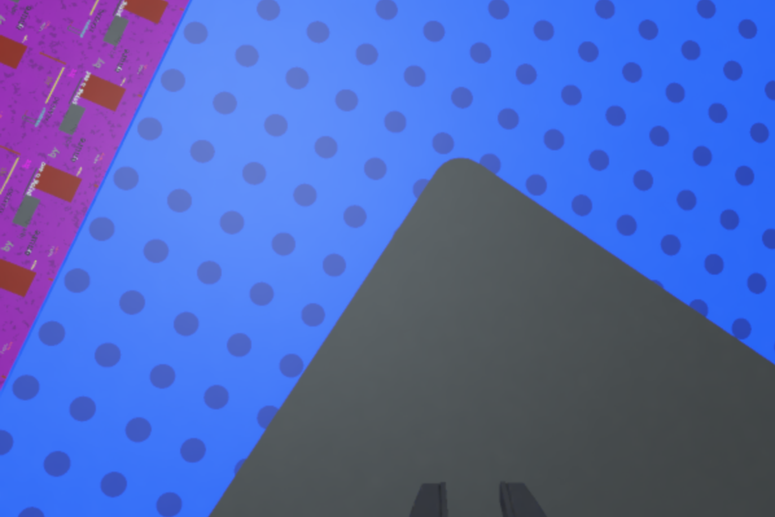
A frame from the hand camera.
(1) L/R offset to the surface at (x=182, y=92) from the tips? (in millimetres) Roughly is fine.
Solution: left: 98 mm
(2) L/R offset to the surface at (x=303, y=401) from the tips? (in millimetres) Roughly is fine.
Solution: left: 53 mm
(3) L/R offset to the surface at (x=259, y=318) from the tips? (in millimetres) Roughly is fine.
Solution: left: 69 mm
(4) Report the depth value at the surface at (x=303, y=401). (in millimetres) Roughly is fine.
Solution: ~189 mm
